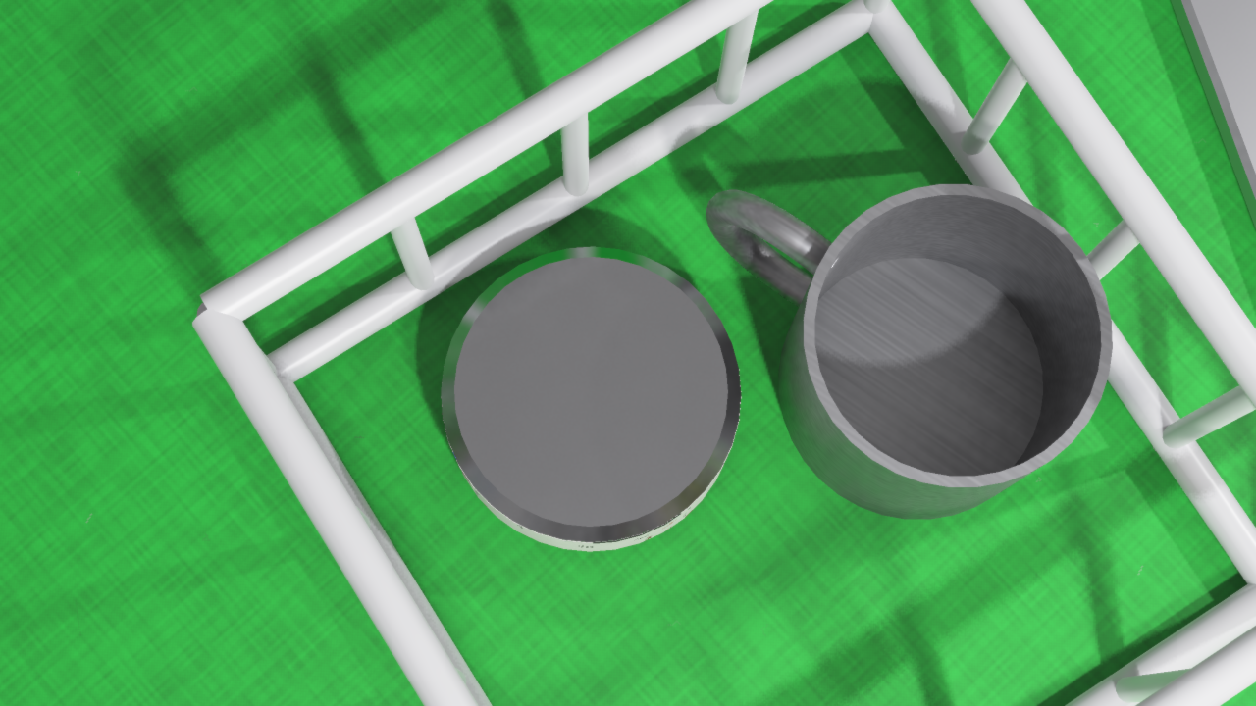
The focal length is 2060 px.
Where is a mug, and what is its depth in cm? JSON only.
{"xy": [928, 342], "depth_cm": 61.4}
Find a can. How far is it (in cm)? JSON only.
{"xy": [591, 398], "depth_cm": 57.8}
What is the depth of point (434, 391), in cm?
61.3
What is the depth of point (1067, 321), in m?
0.575
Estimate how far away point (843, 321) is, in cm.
61.5
